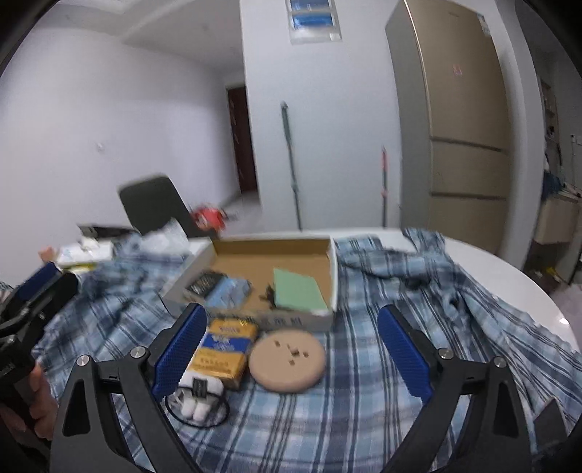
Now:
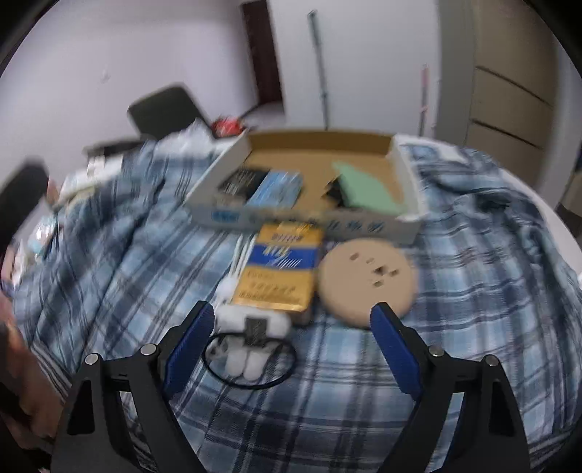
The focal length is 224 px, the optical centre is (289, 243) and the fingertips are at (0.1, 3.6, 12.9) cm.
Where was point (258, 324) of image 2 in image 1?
[201, 383]
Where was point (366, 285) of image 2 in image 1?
[283, 363]
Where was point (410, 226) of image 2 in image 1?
[324, 318]
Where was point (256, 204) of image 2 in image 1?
[212, 304]
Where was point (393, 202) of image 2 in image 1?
[321, 297]
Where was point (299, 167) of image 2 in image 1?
[247, 273]
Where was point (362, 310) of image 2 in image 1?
[277, 380]
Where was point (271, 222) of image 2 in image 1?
[220, 318]
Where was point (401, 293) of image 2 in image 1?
[309, 369]
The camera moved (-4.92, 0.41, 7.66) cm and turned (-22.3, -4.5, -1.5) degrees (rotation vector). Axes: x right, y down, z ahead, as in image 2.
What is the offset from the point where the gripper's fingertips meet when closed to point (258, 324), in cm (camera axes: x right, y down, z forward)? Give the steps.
Same point in image 1: (201, 383)
Lens distortion: too large to triangulate
Depth: about 12.6 cm
Right of the camera: about -1.8 cm
Down from the camera: about 4.8 cm
From the fingertips = (right, down, depth) - fingertips = (-1.8, 4.8, 12.6) - (0.1, 3.6, 12.9) = (-1.9, 1.2, -0.3) cm
Between the fingers? maybe
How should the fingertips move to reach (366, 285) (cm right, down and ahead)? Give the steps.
Same point in image 1: (283, 363)
Lens distortion: too large to triangulate
Depth: about 15.9 cm
Right of the camera: about 5.8 cm
Down from the camera: about 3.1 cm
From the fingertips = (right, down, depth) - fingertips = (5.8, 3.1, 15.9) - (0.1, 3.6, 12.9) = (5.7, -0.5, 3.0) cm
Between the fingers? no
